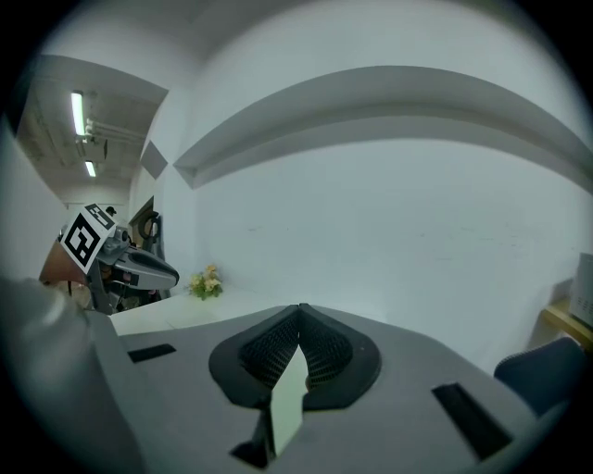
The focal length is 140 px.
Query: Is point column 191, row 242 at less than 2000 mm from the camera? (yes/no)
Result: Yes
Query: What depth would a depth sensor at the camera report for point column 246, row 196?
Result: 585 mm
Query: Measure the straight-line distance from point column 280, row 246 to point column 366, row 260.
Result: 306 mm
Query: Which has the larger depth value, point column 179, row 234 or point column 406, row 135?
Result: Point column 179, row 234
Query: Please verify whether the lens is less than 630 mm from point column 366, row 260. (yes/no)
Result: Yes
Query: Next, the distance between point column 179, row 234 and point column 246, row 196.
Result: 579 mm
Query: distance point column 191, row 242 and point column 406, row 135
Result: 1220 mm
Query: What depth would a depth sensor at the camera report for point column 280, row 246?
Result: 528 mm
